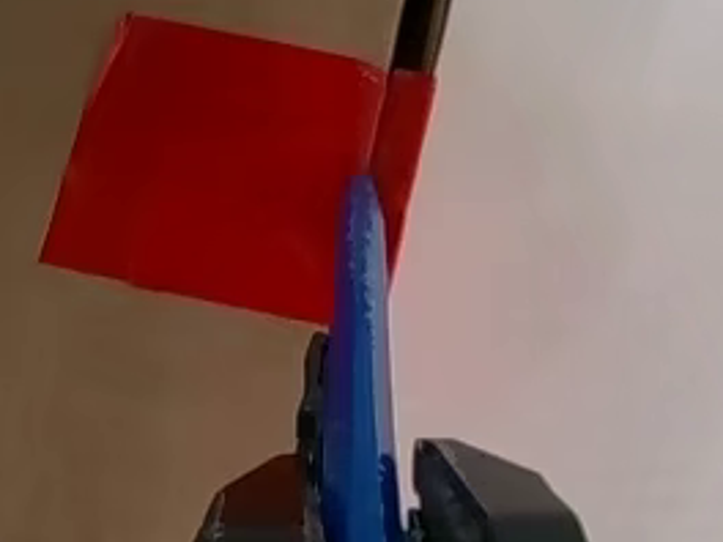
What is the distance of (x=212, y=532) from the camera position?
2.81 inches

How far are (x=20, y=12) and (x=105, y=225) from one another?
3.4 cm

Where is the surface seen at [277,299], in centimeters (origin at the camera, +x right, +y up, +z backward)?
(-1.1, -0.4, -14.1)

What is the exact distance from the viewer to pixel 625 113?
0.241 m

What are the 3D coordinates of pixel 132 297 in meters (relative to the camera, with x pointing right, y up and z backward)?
(-0.030, -0.003, -0.140)

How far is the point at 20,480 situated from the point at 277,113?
0.060 metres

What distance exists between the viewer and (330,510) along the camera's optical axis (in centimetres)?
7.9

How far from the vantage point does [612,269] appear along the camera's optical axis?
0.231 meters

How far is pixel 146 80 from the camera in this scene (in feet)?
0.490

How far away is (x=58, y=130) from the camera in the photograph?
14.6 cm

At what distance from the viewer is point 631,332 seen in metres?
0.228

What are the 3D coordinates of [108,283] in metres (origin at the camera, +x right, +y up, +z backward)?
(-0.033, -0.002, -0.140)

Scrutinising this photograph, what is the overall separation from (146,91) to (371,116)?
0.101 ft

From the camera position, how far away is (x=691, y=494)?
221mm

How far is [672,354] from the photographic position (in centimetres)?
22.8
